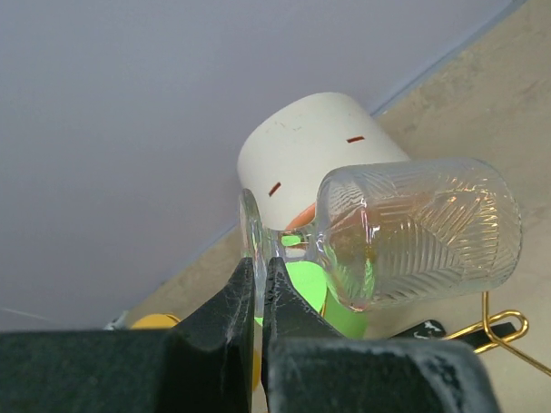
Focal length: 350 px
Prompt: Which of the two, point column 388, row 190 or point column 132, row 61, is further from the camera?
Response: point column 132, row 61

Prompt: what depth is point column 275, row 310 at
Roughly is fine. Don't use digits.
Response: nine centimetres

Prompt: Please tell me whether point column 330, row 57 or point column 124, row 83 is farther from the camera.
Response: point column 330, row 57

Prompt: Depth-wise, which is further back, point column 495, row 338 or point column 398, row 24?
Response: point column 398, row 24

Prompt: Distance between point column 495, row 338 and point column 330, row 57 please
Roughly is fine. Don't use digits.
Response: fifty-one centimetres

